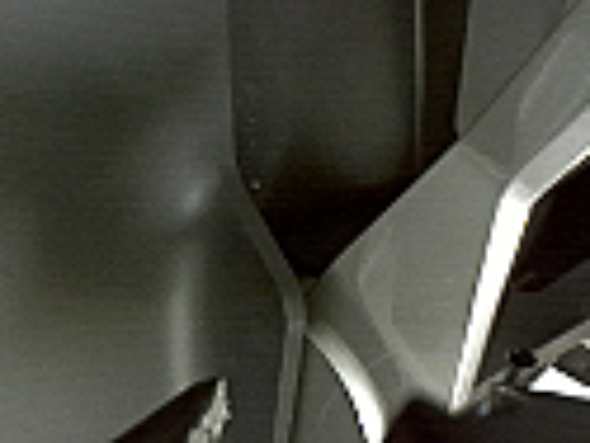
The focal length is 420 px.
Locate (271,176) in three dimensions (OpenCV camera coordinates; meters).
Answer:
(-0.014, -0.026, 0.248)

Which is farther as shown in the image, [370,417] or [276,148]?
[276,148]

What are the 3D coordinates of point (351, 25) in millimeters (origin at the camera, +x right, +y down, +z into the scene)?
(35, -122, 270)

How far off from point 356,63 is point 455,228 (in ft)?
0.532

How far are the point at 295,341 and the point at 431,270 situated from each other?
0.212ft

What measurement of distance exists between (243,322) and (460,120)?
228 millimetres

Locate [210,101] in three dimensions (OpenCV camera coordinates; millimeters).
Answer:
(-36, -51, 179)

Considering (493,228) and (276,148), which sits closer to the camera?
(493,228)

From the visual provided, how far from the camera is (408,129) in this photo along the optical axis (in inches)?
12.65

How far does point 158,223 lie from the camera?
173 millimetres

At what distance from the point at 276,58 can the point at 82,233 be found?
5.65 inches

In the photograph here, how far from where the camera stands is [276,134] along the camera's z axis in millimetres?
246

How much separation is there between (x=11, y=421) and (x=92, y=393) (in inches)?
1.15

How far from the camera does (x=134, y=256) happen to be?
0.169 metres

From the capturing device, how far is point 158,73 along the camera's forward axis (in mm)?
162

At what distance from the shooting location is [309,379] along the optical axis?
0.195 meters

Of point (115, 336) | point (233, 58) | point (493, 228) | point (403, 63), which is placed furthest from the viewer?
point (403, 63)

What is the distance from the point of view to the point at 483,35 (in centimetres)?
30.8

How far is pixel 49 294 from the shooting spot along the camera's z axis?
0.151 metres

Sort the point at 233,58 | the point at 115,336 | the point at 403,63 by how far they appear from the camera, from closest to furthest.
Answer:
1. the point at 115,336
2. the point at 233,58
3. the point at 403,63

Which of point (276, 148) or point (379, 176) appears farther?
point (379, 176)

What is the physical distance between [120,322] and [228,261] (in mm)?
52

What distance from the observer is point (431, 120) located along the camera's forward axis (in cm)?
32.2
